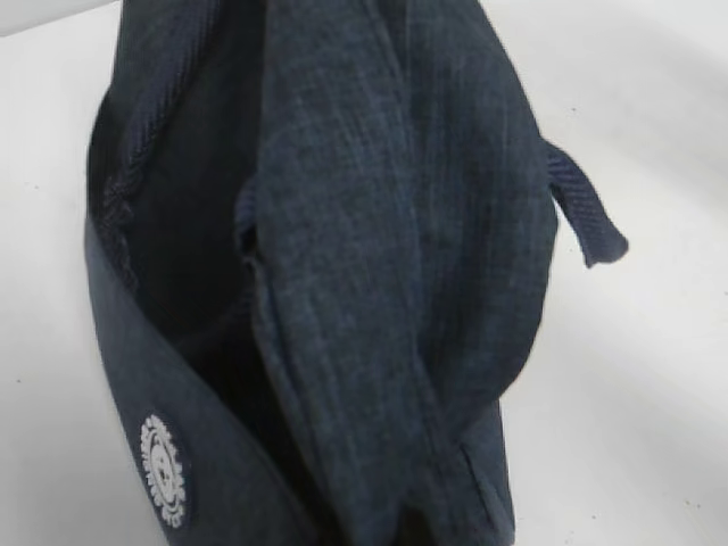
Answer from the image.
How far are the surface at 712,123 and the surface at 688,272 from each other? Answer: That's roughly 15.4 centimetres.
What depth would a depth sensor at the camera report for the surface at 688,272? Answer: Looks like 35.9 centimetres.
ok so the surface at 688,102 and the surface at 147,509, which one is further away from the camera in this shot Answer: The surface at 688,102 is the more distant one.
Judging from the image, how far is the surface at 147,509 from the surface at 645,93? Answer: It's about 45.3 centimetres.
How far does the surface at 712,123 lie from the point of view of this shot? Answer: That's 44.0 centimetres.
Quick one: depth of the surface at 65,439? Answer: Somewhere near 27.4 centimetres.
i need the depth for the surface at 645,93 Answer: Roughly 45.4 centimetres.
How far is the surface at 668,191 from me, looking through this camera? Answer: 39.7 centimetres, roughly.
